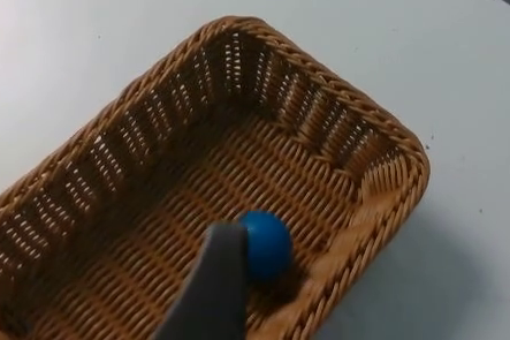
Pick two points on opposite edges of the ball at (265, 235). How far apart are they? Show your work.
Actual span ≈ 4.4 cm
Edge pixels: (262, 211), (273, 279)
Apparent span = √((273 - 262)² + (279 - 211)²) = 69 px
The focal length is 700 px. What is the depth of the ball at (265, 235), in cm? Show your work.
Distance from the camera = focal length × actual span / apparent span = 700 × 4.4 / 69 = 44.6 cm
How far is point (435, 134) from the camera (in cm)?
55.6
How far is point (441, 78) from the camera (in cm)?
58.4
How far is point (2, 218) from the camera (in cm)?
44.3
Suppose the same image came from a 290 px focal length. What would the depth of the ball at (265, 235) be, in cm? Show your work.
Distance from the camera = focal length × actual span / apparent span = 290 × 4.4 / 69 = 18.5 cm
